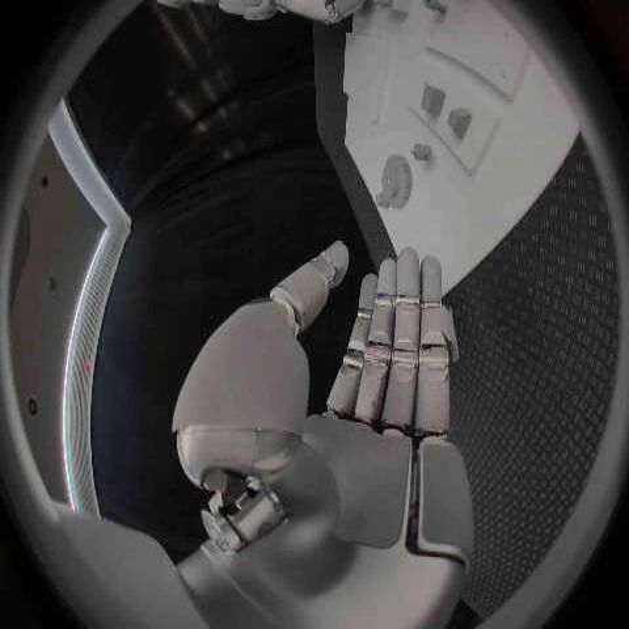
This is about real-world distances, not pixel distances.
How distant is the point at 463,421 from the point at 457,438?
2.9 centimetres

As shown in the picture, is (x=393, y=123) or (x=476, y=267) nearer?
(x=476, y=267)

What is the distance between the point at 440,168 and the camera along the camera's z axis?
0.136 metres

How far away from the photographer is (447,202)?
0.144 metres

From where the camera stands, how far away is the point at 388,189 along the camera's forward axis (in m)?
0.227

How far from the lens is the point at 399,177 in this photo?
20.3 cm

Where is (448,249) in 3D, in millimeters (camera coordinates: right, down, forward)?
(145, -58, 162)

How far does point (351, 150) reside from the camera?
1.203ft

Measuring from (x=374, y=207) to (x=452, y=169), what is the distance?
0.229 m

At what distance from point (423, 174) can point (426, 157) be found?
34 mm

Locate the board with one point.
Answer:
(524, 146)

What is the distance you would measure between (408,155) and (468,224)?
11.5 cm

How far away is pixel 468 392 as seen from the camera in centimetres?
16.0

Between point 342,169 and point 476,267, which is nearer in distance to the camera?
point 476,267

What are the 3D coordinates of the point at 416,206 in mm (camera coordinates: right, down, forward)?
(131, -116, 202)

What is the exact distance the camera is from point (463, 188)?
0.118 m

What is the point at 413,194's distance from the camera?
7.85 inches
